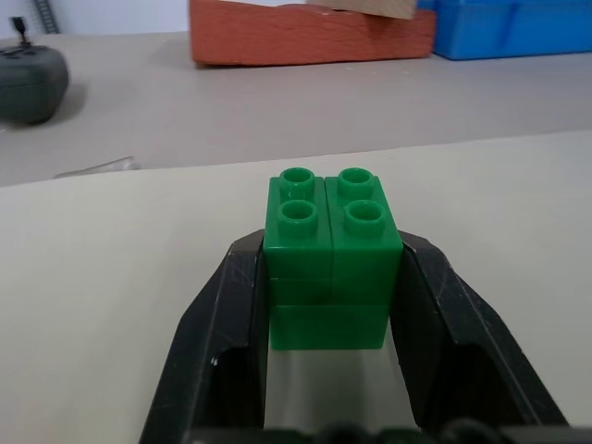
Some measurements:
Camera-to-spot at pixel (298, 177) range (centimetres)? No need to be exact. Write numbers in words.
Ten centimetres.
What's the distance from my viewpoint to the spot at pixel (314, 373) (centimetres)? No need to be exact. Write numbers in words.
Nine centimetres.
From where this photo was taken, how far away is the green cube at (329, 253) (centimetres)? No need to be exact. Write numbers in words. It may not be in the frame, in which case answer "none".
Eight centimetres.
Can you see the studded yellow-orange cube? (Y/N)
N.
